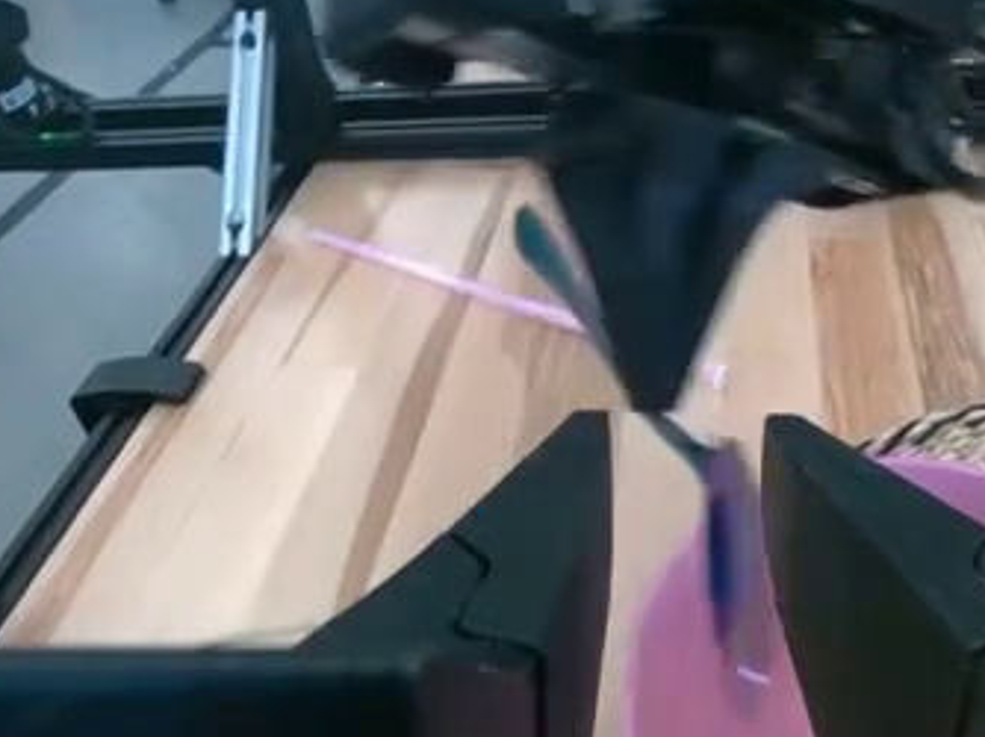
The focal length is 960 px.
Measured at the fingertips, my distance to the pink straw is 403 millimeters.
